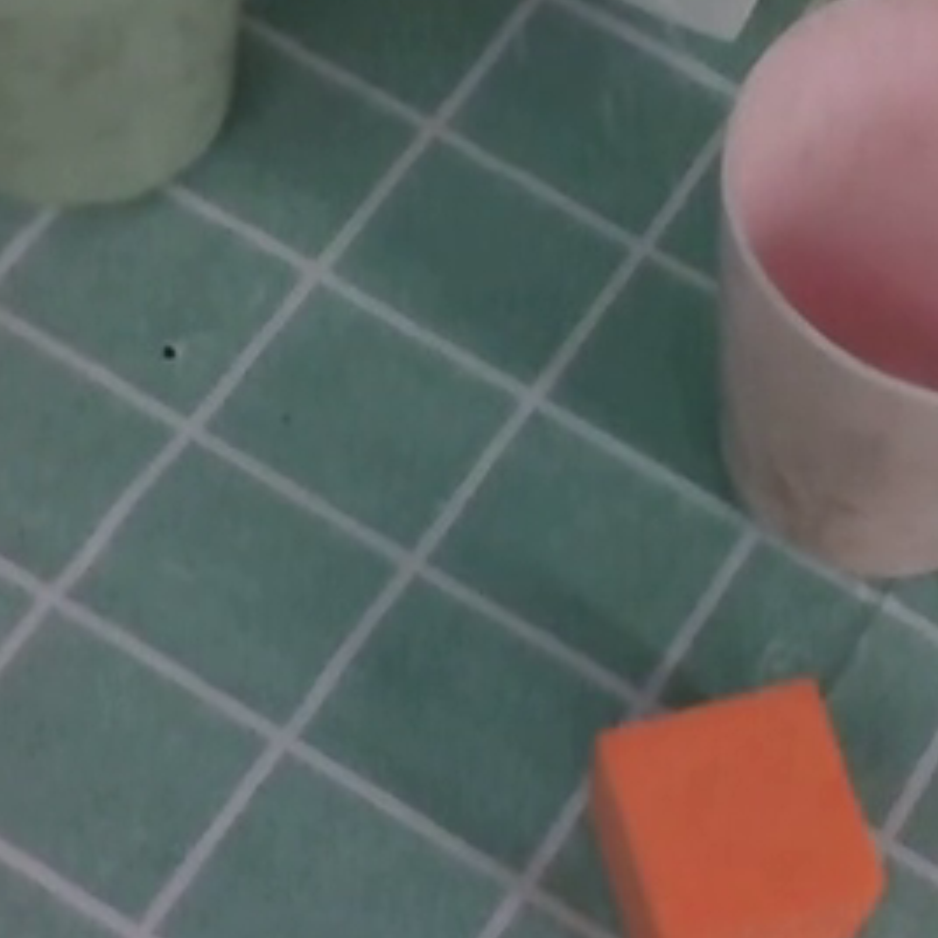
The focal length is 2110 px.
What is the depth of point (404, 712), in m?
0.37
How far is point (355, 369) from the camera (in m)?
0.40
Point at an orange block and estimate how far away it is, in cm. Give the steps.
Position in the image: (740, 855)
Edges: (611, 872), (856, 798)
Span in pixels = √((856 − 611)² + (872 − 798)²) = 256 px
Real span ≈ 4.1 cm
Depth = focal length × real span / span in pixels = 2110 × 4.1 / 256 = 33.8 cm
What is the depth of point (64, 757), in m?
0.36
